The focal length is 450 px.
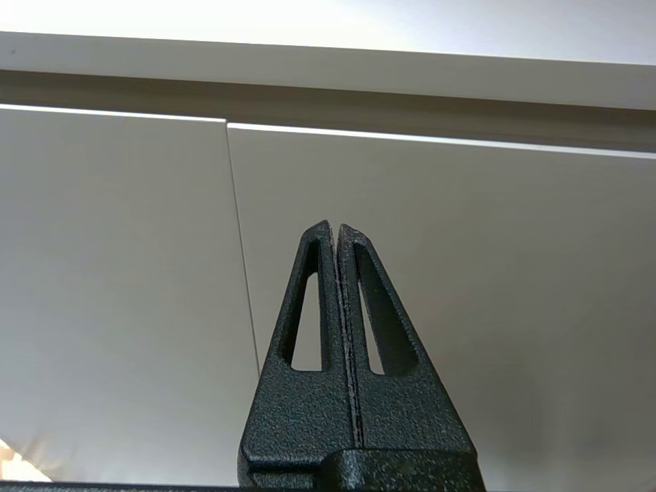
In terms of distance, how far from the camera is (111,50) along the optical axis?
249 mm

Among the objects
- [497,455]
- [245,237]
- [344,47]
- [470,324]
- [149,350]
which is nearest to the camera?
[344,47]

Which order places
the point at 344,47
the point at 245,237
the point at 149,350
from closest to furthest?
the point at 344,47, the point at 245,237, the point at 149,350

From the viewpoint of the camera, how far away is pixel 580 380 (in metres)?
0.432

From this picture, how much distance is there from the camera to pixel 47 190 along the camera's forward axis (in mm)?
326

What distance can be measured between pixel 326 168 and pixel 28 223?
256 millimetres

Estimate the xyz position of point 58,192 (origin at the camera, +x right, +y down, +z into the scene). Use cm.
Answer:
(-20.6, -4.1, 32.6)

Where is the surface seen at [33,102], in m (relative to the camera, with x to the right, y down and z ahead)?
(-0.194, -0.095, 0.279)

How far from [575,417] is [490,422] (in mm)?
84

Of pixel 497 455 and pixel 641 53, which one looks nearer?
pixel 641 53

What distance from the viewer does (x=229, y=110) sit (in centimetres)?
27.6

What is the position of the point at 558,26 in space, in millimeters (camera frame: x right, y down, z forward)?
(128, -123, 257)

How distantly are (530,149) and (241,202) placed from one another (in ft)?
0.621

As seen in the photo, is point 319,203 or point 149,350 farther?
point 149,350

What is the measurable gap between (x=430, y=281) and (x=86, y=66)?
0.279m

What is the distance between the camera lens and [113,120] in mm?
280

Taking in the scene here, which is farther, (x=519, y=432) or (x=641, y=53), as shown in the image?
(x=519, y=432)

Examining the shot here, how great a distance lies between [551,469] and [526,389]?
210 millimetres

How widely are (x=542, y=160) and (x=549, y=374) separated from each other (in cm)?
24.5

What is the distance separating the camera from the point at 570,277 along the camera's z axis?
1.110ft

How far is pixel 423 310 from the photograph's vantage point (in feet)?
1.249

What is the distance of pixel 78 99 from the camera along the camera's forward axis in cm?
27.8

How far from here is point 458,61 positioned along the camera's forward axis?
241 millimetres
